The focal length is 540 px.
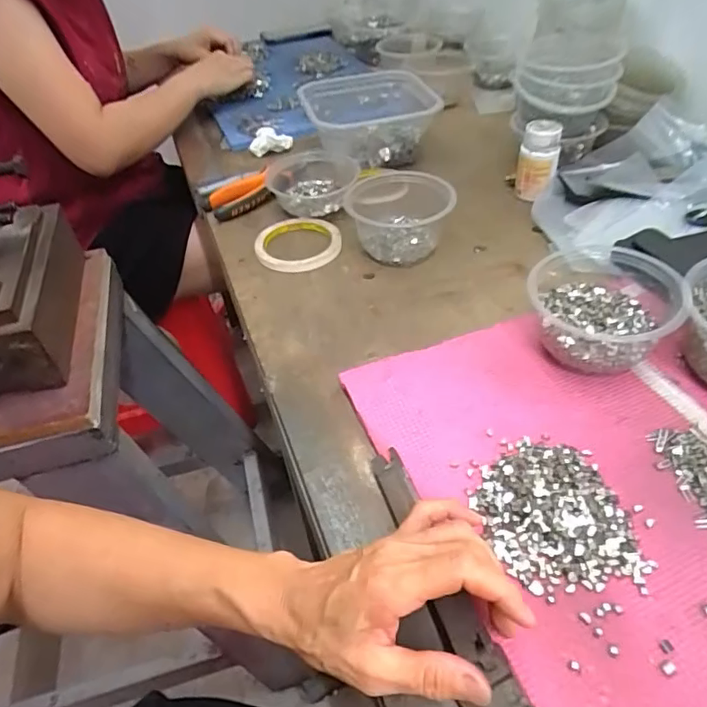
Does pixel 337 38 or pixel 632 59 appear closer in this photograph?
pixel 632 59

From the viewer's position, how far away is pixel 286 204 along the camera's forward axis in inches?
24.99

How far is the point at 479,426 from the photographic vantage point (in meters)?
0.41

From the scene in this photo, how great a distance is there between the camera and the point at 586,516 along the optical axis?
0.35m

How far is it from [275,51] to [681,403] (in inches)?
39.53

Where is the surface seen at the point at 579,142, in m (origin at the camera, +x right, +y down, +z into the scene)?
(0.278, -0.258, 0.666)

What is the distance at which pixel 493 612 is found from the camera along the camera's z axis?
29.8cm

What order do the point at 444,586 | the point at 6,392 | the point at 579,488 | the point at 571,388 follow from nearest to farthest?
the point at 444,586 → the point at 579,488 → the point at 571,388 → the point at 6,392

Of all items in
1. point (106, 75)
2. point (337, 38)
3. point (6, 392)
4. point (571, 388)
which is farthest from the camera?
point (337, 38)

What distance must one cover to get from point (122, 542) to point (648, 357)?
16.19 inches

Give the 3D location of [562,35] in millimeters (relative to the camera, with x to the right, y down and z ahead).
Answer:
(281, -426, 728)

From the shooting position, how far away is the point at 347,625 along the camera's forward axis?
0.28 meters

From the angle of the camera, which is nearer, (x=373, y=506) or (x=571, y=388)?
(x=373, y=506)

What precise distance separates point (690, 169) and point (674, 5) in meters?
0.23

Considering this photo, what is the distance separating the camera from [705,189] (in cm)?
60.0

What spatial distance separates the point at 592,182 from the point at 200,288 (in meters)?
0.69

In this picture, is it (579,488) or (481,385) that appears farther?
(481,385)

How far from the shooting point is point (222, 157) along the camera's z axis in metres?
0.79

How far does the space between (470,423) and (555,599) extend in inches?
5.30

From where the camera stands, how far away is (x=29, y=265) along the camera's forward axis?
54.7 centimetres

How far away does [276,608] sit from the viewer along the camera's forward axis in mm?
310

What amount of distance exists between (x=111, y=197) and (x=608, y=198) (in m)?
0.80

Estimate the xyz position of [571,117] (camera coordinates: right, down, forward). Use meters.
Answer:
(0.251, -0.272, 0.624)
